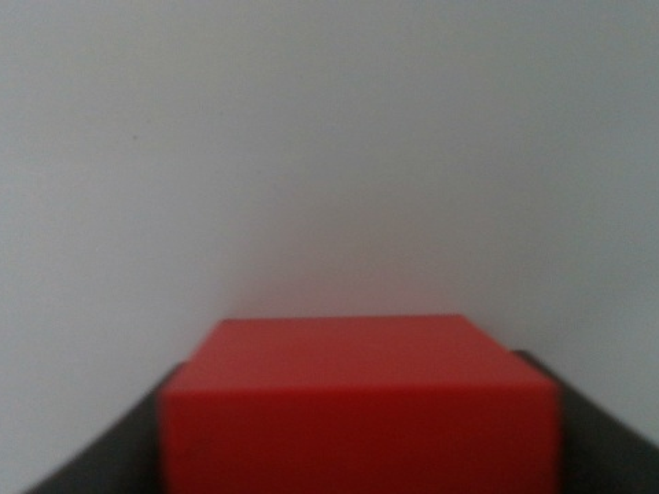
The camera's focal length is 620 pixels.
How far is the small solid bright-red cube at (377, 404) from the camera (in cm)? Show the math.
Actual size ≈ 5.8 cm
Opposite edges: (159, 404), (558, 404)
Size in the image = 558 − 159 = 399 px
Depth = focal length × actual size / size in the image = 620 × 5.8 / 399 = 9.0 cm
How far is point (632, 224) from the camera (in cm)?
14.1
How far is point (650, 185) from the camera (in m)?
0.141
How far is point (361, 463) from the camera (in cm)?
9.1
